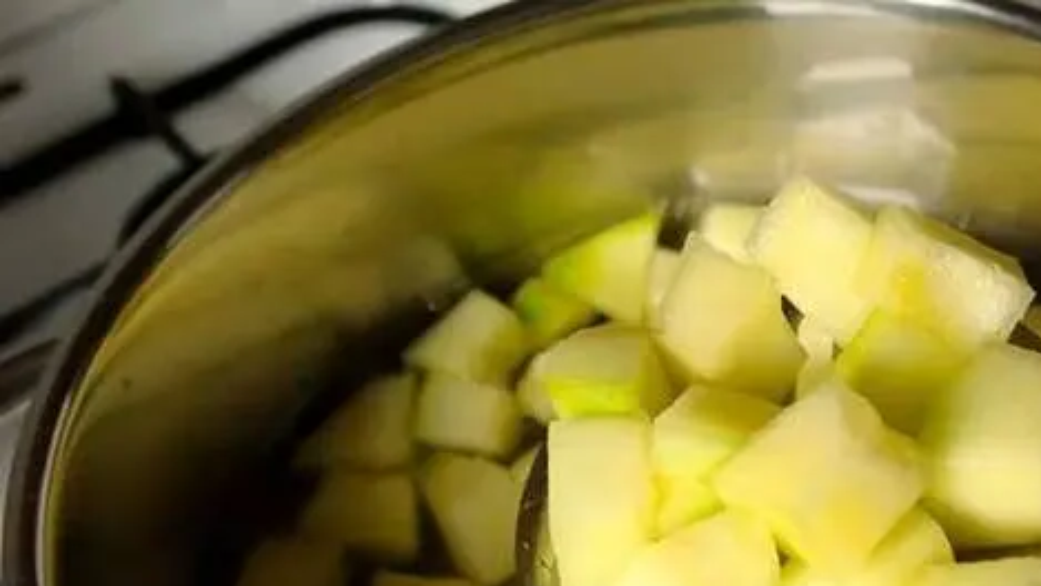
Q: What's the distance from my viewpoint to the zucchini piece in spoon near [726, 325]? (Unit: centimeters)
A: 40.1
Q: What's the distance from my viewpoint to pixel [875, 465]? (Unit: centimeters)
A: 36.5
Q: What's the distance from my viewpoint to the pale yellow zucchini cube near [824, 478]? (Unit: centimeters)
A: 36.3
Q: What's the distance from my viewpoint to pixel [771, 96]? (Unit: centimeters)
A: 42.9
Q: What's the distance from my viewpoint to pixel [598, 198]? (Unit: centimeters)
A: 44.1
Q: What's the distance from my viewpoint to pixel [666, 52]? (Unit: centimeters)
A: 41.8
